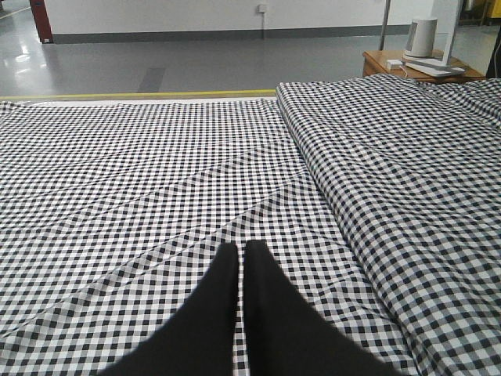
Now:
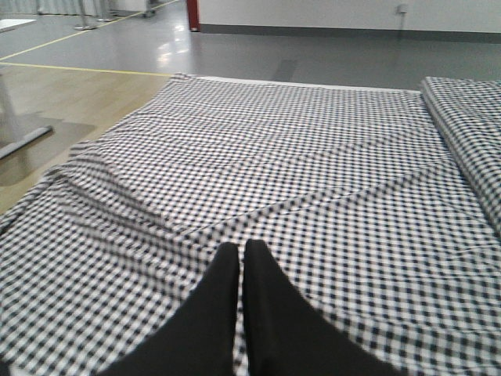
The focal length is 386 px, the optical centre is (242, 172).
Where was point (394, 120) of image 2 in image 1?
[252, 133]
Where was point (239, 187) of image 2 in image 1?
[69, 254]
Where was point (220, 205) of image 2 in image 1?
[41, 288]
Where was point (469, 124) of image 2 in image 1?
[319, 133]
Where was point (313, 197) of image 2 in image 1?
[162, 249]
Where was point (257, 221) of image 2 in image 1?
[88, 302]
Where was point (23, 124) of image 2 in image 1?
out of view
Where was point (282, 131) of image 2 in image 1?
[131, 164]
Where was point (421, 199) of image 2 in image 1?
[281, 227]
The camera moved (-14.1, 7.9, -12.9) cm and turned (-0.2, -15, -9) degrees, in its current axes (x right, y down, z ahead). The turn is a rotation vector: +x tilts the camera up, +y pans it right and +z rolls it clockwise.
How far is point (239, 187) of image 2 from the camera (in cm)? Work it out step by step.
In image 1: (69, 254)
Lens distortion: small
Corrected for the turn = (69, 254) rotated by (0.2, 15, 9) degrees = (170, 228)
Parallax in x = 170 - 239 = -69 px
Pixels from centre = 170 - 242 = -72 px
Depth = (focal length * move right - pixels from centre * move ahead) / parallax = (386 * (-14.1) - (-72) * (-12.9)) / (-69) = (-5442.6 - 928.8) / (-69) = -6371.4 / (-69) = 92.3 cm
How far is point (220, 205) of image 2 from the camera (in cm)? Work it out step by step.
In image 1: (41, 288)
Lens distortion: small
Corrected for the turn = (41, 288) rotated by (0.2, 15, 9) degrees = (143, 253)
Parallax in x = 143 - 220 = -77 px
Pixels from centre = 143 - 242 = -99 px
Depth = (focal length * move right - pixels from centre * move ahead) / parallax = (386 * (-14.1) - (-99) * (-12.9)) / (-77) = (-5442.6 - 1277.1) / (-77) = -6719.7 / (-77) = 87.3 cm
